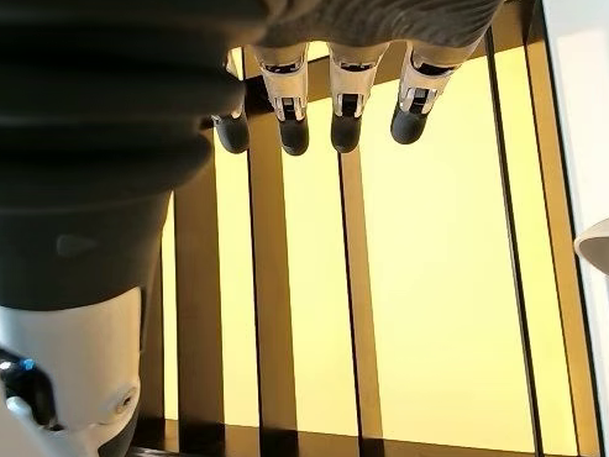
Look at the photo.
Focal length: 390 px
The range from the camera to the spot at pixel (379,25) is 0.088 meters.
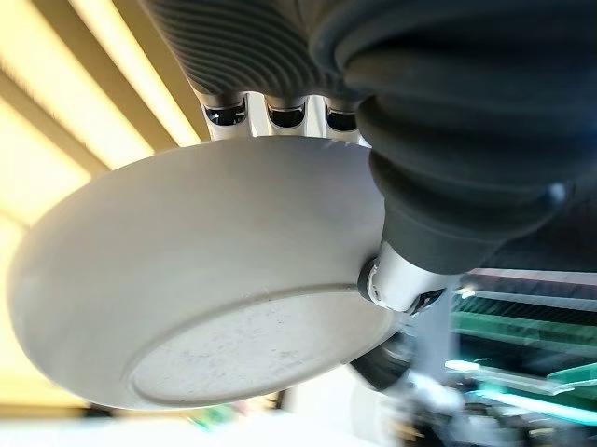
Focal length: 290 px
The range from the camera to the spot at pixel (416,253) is 0.094 meters.
